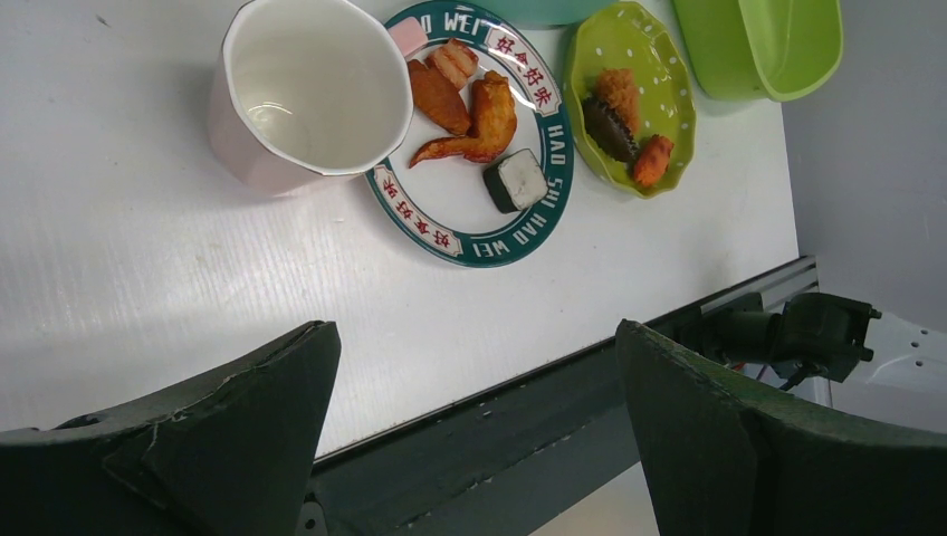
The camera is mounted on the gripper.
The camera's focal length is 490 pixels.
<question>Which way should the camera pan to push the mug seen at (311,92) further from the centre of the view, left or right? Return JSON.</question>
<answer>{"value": "right"}</answer>
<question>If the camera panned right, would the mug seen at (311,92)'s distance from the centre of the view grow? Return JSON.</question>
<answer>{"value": "yes"}</answer>
